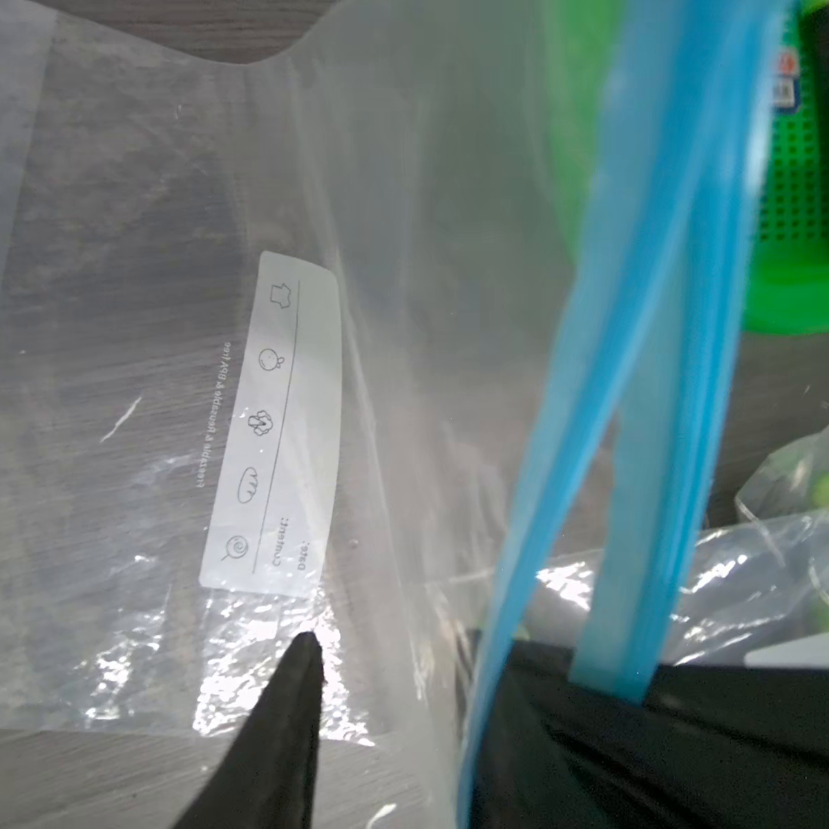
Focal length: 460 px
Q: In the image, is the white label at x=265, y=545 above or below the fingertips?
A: Above.
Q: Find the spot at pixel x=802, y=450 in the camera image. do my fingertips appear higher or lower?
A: Lower.
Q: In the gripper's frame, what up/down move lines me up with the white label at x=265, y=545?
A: 5.7 cm down.
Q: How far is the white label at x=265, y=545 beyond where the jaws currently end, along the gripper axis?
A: Roughly 9.2 cm.
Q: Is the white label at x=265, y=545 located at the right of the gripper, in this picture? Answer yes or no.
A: no
